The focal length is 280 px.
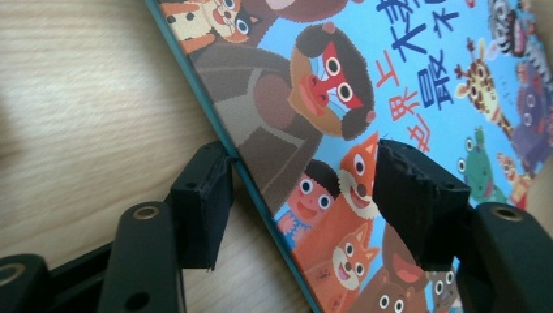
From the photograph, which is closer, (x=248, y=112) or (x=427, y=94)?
(x=248, y=112)

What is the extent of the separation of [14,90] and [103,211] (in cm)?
4.2

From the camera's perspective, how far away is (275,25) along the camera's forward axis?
0.093 metres

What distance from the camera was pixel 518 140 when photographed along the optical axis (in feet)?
0.651

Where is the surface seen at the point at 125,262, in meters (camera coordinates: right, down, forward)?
(-0.028, 0.020, 0.052)

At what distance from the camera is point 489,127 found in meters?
0.179

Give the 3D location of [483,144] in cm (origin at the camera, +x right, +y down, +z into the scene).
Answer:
(12.9, -0.7, 17.4)

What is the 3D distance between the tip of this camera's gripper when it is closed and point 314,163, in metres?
0.015

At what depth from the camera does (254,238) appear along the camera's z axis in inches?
4.40

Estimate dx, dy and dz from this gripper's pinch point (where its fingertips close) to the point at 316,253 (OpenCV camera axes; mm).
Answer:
(4, 27, -15)

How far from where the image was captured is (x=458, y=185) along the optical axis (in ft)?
0.221

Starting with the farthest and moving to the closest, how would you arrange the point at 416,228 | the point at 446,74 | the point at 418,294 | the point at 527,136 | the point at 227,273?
the point at 527,136
the point at 446,74
the point at 418,294
the point at 227,273
the point at 416,228

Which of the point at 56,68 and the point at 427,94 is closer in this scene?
the point at 56,68

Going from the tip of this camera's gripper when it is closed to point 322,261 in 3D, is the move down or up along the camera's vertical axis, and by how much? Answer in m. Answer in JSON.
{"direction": "down", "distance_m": 0.030}

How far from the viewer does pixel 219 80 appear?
8.3 cm

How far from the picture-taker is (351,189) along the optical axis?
0.106 m

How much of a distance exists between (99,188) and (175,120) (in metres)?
0.032

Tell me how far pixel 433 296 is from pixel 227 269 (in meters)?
0.105

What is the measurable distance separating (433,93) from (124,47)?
14.3cm

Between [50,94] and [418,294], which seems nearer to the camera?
[50,94]

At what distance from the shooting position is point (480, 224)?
61 millimetres

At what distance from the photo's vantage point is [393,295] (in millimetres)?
119

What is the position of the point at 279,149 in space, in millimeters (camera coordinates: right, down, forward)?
(1, -2, 92)

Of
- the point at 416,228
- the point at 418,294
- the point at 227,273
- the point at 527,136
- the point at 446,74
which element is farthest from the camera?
the point at 527,136

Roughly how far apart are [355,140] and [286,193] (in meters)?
0.037

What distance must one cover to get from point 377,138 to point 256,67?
0.197ft

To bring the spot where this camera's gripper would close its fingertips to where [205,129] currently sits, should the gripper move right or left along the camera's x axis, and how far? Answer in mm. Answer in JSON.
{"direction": "left", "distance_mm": 36}
